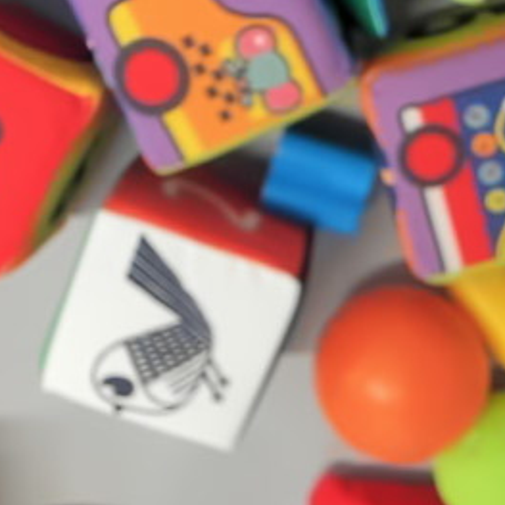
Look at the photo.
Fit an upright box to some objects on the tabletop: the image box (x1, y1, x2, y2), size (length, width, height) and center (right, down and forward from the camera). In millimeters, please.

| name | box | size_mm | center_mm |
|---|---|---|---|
| orange ball | [315, 286, 490, 465] | [66, 62, 65] | [62, 42, 404] |

